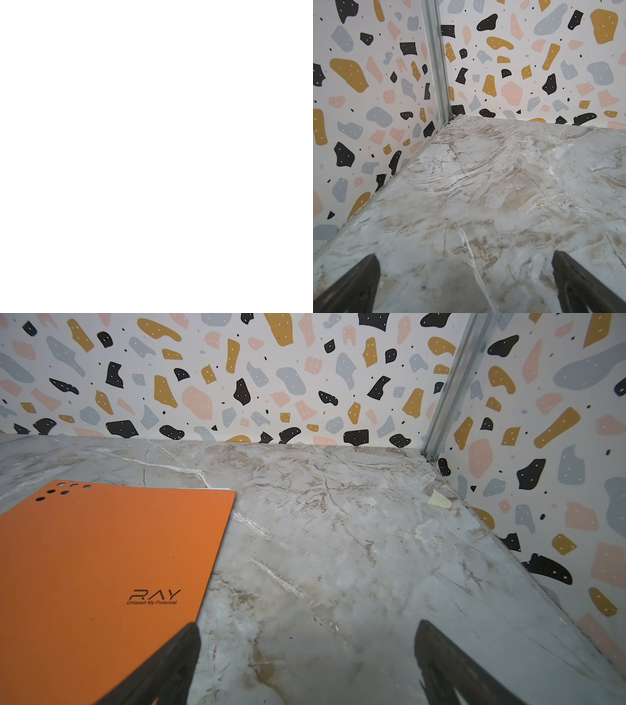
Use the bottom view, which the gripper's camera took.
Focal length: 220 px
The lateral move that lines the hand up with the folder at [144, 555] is 6.7 in left.
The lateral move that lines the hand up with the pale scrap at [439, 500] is 7.9 in right.
